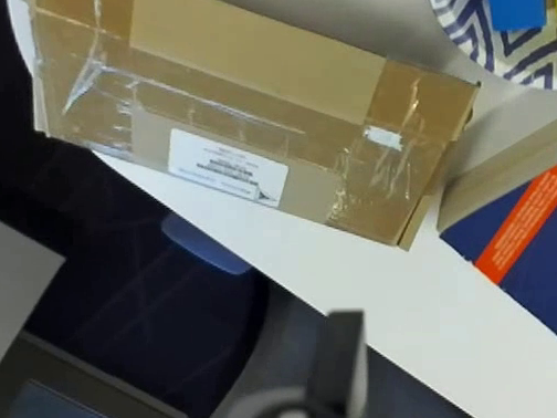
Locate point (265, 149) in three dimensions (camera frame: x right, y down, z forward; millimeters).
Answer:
(-6, -37, 524)

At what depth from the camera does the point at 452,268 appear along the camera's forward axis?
0.637 metres

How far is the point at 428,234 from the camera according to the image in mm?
620

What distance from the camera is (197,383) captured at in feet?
7.970

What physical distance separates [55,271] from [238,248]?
53.38 inches

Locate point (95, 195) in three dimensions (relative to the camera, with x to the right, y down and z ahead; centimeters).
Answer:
(-39.7, -2.8, 192.5)

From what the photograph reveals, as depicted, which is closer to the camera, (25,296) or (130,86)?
(130,86)

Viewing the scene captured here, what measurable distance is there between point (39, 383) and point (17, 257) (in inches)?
26.15

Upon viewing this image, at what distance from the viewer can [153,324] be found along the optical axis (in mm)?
2248

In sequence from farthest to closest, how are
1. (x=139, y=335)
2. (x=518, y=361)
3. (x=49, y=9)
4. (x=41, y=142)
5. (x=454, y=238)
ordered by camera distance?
(x=139, y=335)
(x=41, y=142)
(x=518, y=361)
(x=454, y=238)
(x=49, y=9)

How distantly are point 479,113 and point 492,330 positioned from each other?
234 mm

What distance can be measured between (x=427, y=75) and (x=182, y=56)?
138mm

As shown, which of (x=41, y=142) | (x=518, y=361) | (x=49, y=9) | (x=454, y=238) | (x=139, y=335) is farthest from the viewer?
(x=139, y=335)

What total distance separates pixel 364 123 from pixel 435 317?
0.266 m

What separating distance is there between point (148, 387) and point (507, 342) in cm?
195.8

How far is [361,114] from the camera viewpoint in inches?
18.78

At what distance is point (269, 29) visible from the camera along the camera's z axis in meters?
0.457

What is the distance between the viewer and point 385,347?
73.5 cm

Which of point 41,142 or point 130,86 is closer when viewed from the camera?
point 130,86

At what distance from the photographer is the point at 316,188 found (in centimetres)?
54.2

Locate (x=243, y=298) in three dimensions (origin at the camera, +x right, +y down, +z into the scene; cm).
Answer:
(-8.1, 22.3, 205.8)

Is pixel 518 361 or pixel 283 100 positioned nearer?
pixel 283 100

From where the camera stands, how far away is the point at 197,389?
2450mm
